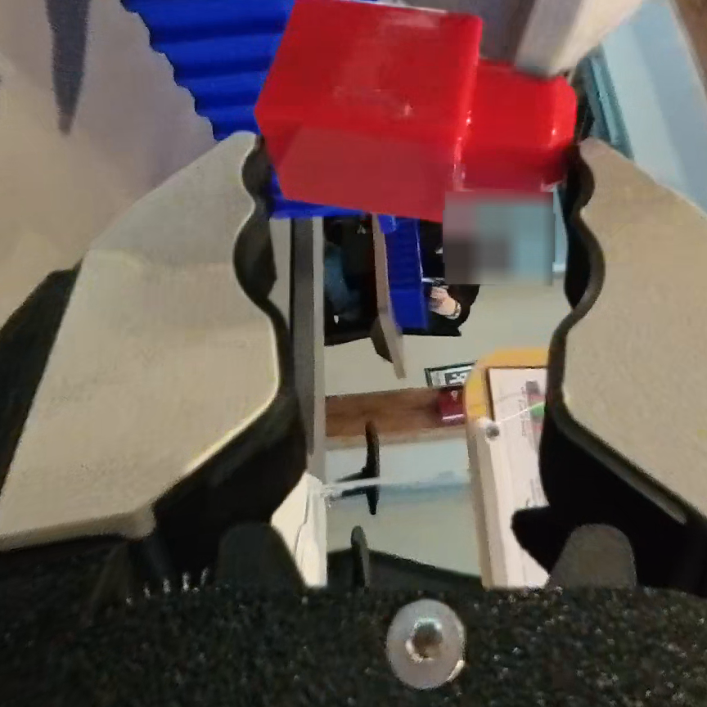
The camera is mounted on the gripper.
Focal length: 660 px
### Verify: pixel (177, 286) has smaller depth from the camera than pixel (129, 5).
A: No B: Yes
B

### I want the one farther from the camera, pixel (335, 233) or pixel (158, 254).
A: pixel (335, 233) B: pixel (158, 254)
A

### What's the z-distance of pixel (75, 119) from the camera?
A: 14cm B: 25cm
B

